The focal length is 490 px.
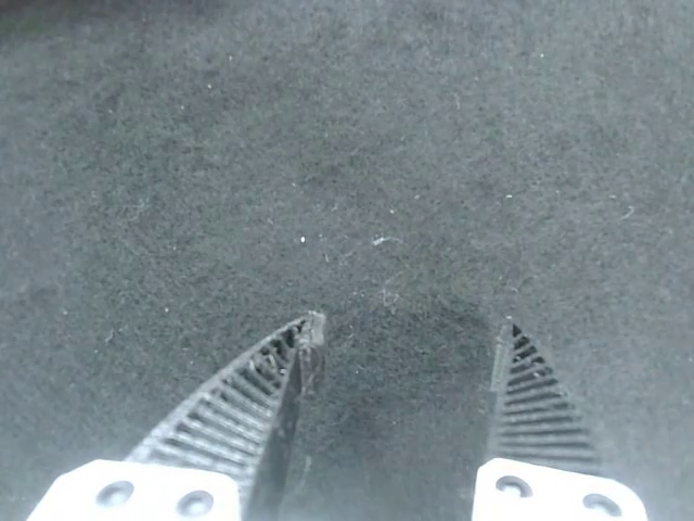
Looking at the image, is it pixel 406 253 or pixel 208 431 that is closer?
pixel 208 431

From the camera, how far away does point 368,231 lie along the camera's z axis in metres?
0.143

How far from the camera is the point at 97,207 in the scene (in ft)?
0.526

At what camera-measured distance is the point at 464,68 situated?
0.144 m

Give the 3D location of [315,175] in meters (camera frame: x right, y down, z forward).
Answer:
(-0.008, -0.024, 0.148)

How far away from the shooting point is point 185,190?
156mm

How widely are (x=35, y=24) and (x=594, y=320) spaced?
205 mm

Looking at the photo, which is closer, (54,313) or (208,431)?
(208,431)

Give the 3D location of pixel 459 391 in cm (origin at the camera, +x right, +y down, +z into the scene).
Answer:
(3.2, 3.7, 13.4)

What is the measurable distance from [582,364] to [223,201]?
11.2 centimetres

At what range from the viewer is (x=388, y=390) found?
0.450ft

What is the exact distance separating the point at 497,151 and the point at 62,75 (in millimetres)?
146

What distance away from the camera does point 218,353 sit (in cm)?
14.7

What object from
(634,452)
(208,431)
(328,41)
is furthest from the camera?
(328,41)

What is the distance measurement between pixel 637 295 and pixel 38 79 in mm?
200

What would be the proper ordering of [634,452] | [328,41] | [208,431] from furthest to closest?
1. [328,41]
2. [634,452]
3. [208,431]

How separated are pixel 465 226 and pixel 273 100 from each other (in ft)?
0.232

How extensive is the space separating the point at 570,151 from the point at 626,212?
0.022 meters

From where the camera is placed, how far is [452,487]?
0.431 ft

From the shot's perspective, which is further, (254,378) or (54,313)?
(54,313)

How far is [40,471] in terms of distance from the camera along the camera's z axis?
0.153 m

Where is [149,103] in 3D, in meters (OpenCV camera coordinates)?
(-0.063, -0.049, 0.161)

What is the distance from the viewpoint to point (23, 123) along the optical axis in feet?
0.555
